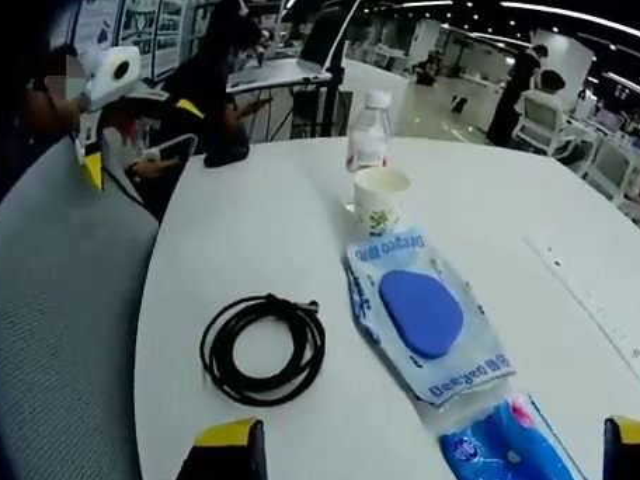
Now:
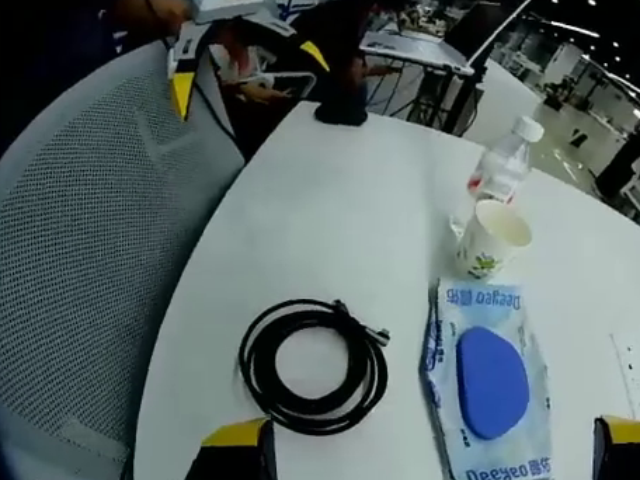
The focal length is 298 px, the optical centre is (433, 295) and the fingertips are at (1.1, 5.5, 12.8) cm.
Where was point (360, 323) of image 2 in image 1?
[291, 302]
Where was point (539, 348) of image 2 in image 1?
[456, 271]
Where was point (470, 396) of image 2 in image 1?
[407, 327]
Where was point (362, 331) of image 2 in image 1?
[295, 307]
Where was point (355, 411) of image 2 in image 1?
[310, 371]
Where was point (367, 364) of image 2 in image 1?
[307, 332]
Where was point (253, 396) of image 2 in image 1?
[222, 388]
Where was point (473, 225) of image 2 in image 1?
[357, 192]
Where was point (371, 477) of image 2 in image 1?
[344, 422]
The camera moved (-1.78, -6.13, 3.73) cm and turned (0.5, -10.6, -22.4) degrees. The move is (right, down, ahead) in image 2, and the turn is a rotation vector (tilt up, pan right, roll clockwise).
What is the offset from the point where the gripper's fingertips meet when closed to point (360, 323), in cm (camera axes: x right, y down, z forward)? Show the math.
Match in image 1: (291, 302)
Lens distortion: too large to triangulate
Estimated depth ≈ 26.8 cm
Right of the camera ≈ -6.7 cm
Down from the camera ≈ 2.6 cm
From the fingertips = (right, down, depth) − fingertips = (-6.7, 2.6, 26.8) − (1.1, 5.5, 12.8) = (-7.8, -2.9, 14.0) cm
Between the fingers? no
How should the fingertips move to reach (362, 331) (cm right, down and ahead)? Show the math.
Match in image 1: (295, 307)
Lens distortion: too large to triangulate
Estimated depth ≈ 24.7 cm
Right of the camera ≈ -6.0 cm
Down from the camera ≈ 3.1 cm
From the fingertips = (right, down, depth) − fingertips = (-6.0, 3.1, 24.7) − (1.1, 5.5, 12.8) = (-7.1, -2.4, 11.9) cm
Between the fingers? no
